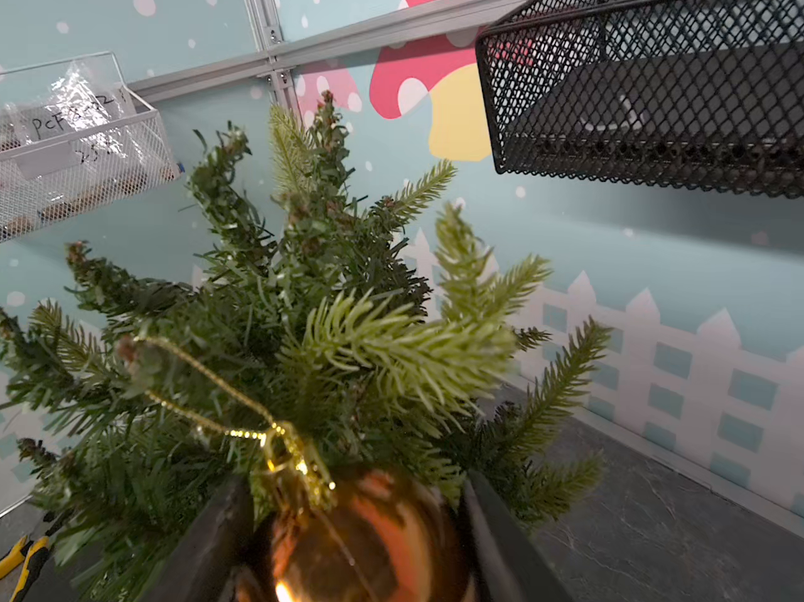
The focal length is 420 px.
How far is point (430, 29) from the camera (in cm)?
44.1
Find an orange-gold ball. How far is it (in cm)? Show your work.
Position in the image: (363, 570)
Edges: (255, 561), (467, 561)
Apparent span = 467 − 255 = 212 px
Physical span ≈ 3.7 cm
Distance = focal length × physical span ÷ apparent span = 420 × 3.7 ÷ 212 = 7.3 cm
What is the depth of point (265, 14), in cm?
67.6
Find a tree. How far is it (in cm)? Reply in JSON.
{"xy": [304, 320], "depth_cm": 11.0}
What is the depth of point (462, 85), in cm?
48.4
